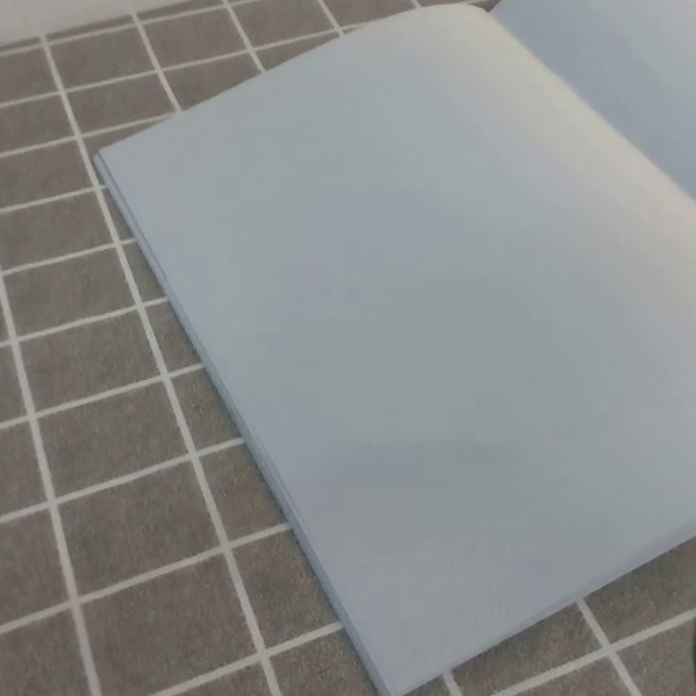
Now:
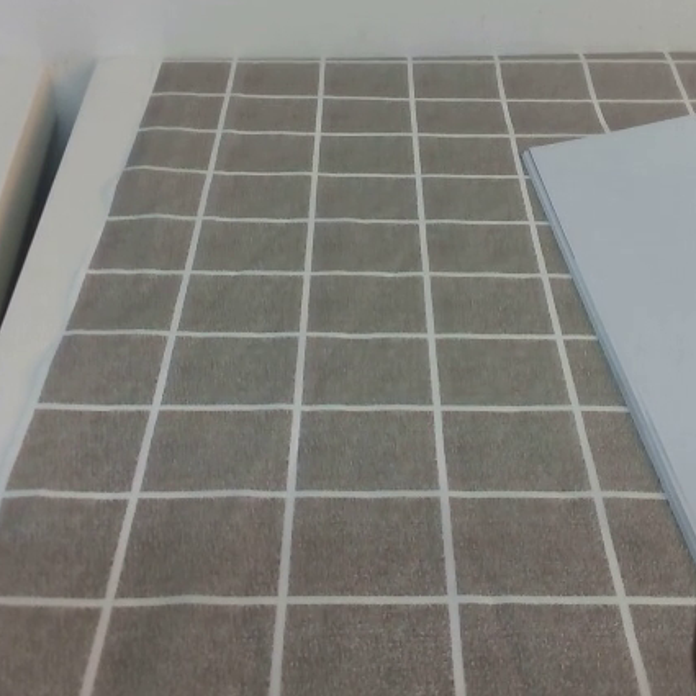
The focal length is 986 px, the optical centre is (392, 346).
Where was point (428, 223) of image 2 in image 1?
[5, 275]
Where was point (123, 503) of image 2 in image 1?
out of view
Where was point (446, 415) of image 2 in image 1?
[63, 508]
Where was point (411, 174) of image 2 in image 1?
out of view
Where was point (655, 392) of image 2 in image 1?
[265, 413]
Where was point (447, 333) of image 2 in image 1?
[49, 407]
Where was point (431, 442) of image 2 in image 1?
[52, 546]
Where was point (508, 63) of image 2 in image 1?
[58, 43]
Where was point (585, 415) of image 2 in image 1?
[203, 460]
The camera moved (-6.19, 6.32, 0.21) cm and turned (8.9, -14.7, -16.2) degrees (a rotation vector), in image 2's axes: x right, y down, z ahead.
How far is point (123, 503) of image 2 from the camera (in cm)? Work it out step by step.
Same point in image 1: out of view, so can't triangulate
Depth by eye ≈ 31.4 cm
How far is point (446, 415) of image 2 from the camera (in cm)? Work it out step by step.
Same point in image 1: (63, 508)
Lens distortion: small
With the camera's turn undone = (63, 508) rotated by (-8.9, 14.7, 16.2) degrees = (267, 593)
Disparity in x = 267 − 446 = -179 px
Pixels from centre = 267 − 392 = -125 px
Depth = (focal length × move right − pixels from centre × move ahead) ÷ disparity = (986 × (-6.19) − (-125) × 0.21) ÷ (-179) = (-6103.34 − (-26.25)) ÷ (-179) = -6077.09 ÷ (-179) = 34.0 cm
